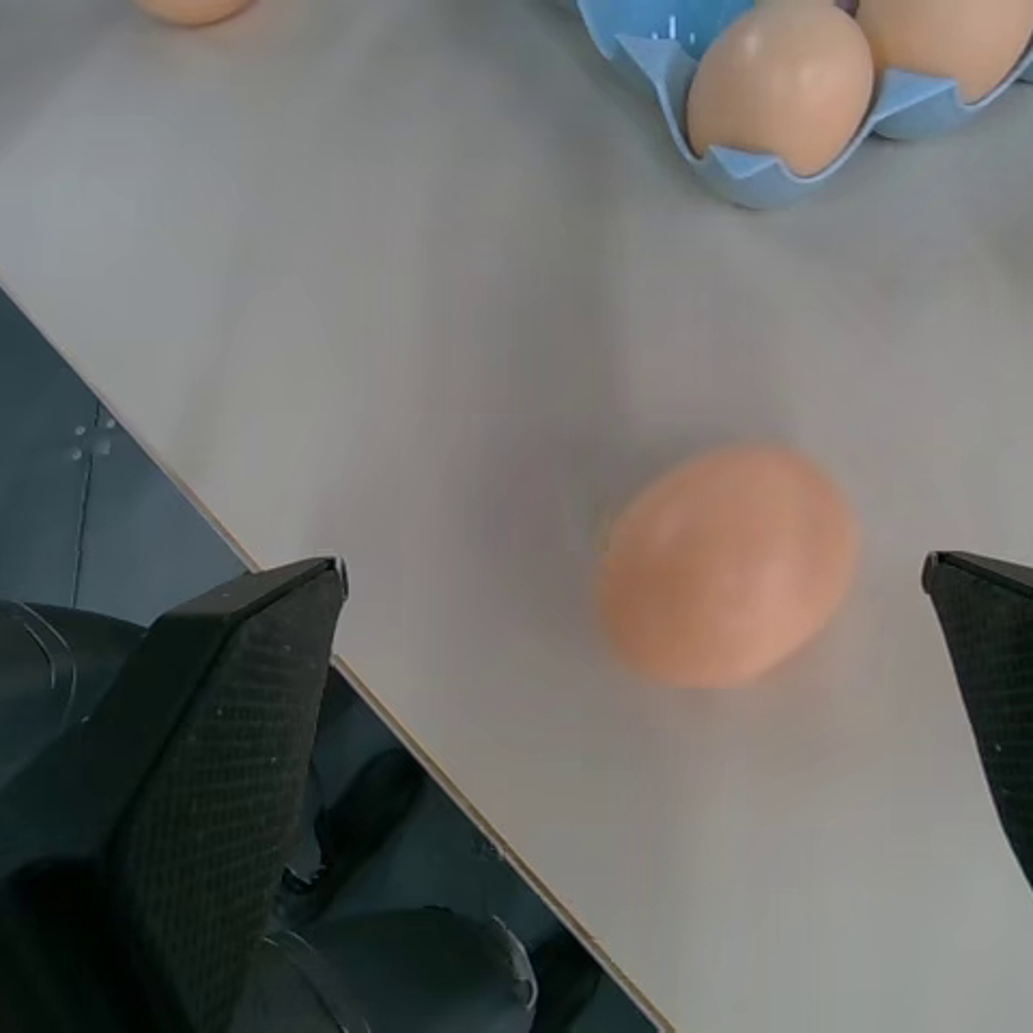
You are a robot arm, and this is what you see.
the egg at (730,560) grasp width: 5.4 centimetres
